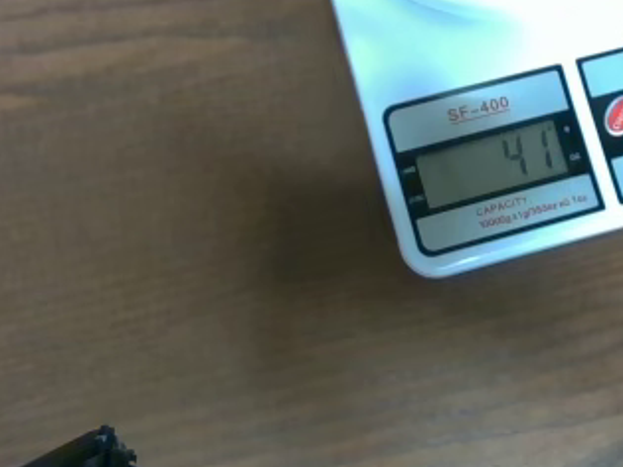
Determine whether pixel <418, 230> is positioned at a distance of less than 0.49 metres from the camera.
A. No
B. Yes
B. Yes

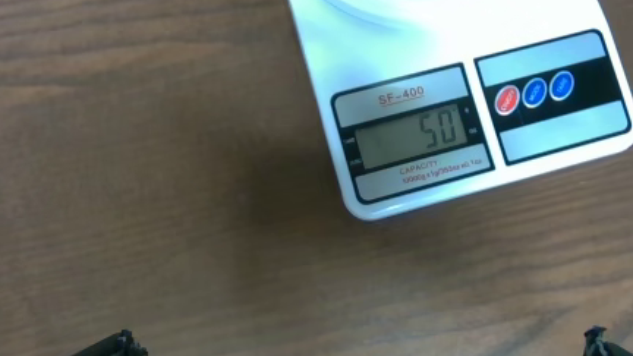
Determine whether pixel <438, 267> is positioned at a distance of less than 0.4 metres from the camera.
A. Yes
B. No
A. Yes

